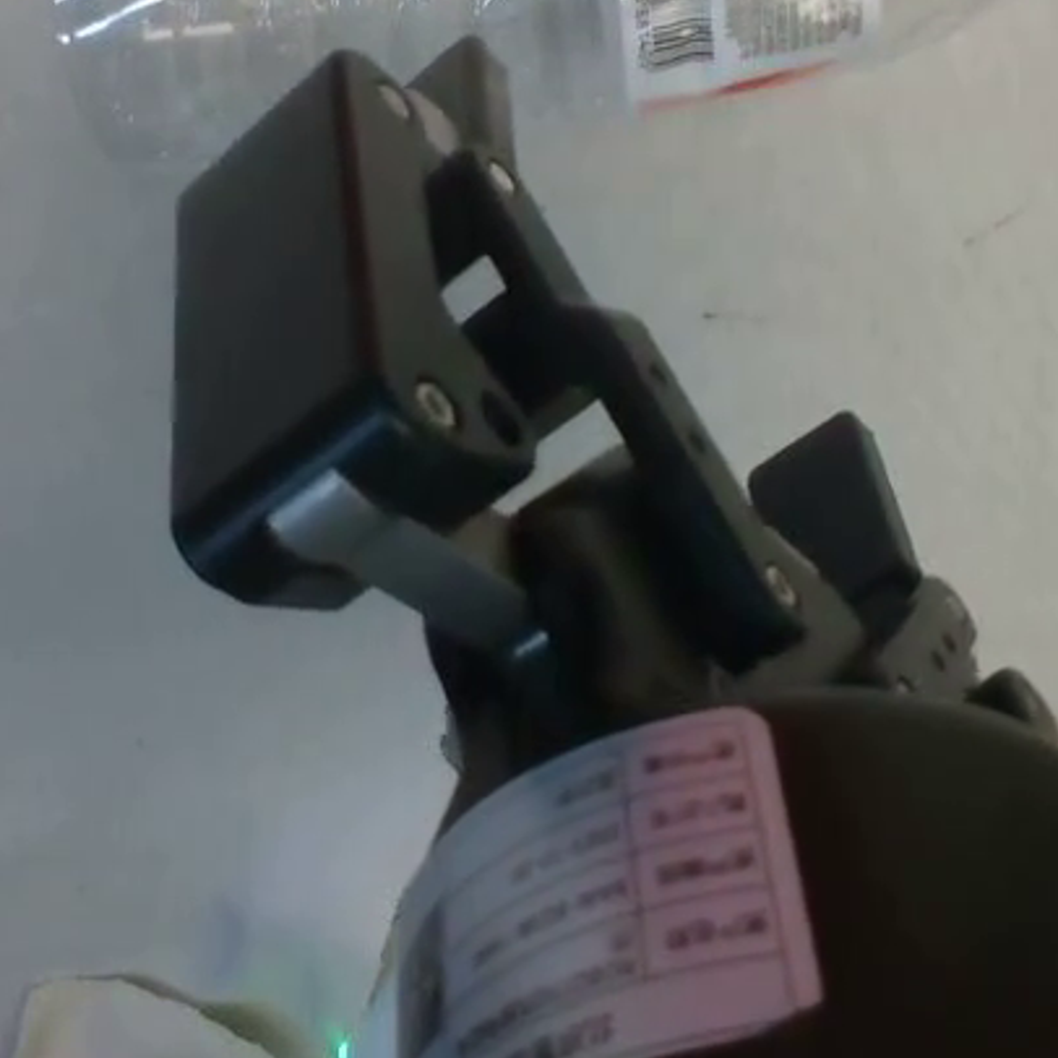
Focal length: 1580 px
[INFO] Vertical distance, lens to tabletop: 32.7 centimeters.
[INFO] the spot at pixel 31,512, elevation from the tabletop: 0.0 centimeters.
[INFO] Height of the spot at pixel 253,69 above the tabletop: 6.1 centimeters.
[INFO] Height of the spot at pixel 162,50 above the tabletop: 6.0 centimeters.
